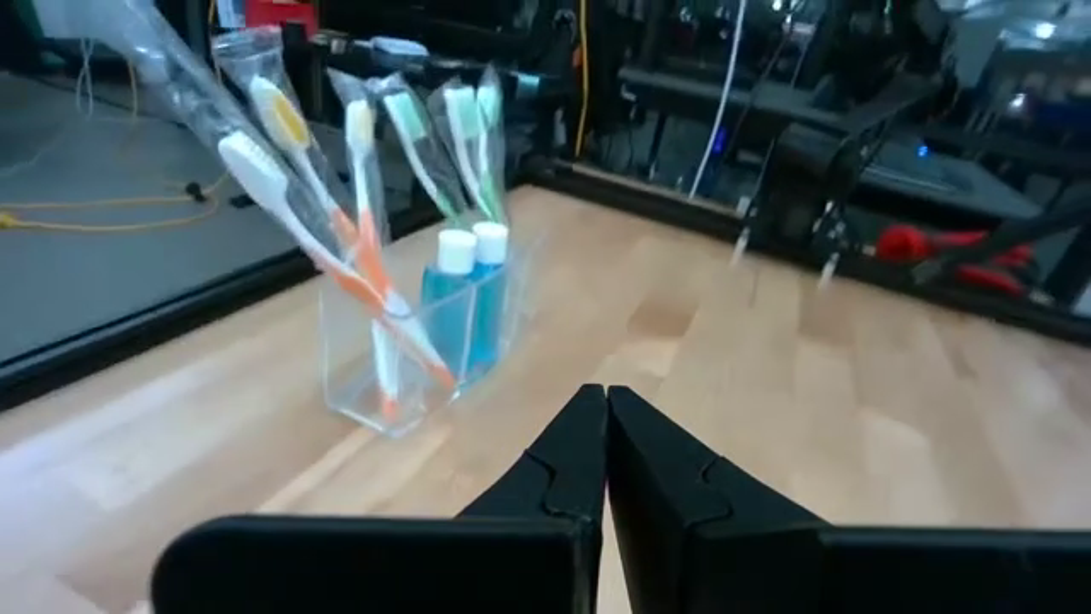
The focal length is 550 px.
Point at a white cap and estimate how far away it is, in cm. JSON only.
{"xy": [456, 239], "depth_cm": 32.3}
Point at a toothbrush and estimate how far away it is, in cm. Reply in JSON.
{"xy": [256, 169], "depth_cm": 22.1}
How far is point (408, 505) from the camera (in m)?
0.27
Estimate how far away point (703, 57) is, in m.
1.16
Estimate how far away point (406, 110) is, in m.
0.33
